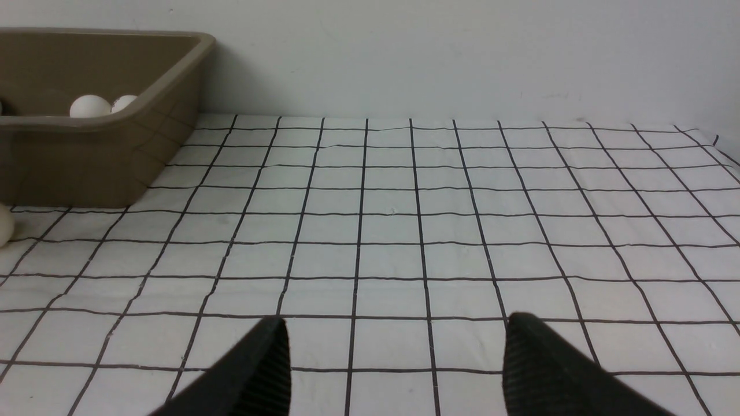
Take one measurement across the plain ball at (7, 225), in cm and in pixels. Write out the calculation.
True span ≈ 2.6 cm
Edge pixels: (7, 207), (7, 242)
Span in the image = 242 − 207 = 35 px
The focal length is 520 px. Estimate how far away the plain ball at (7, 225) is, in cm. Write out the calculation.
Distance from the camera = focal length × true span / span in the image = 520 × 2.6 / 35 = 38.6 cm
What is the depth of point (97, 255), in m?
0.39
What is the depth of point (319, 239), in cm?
40.7
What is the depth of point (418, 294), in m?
0.36
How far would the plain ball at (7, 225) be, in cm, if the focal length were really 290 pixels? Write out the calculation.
Distance from the camera = focal length × true span / span in the image = 290 × 2.6 / 35 = 21.5 cm
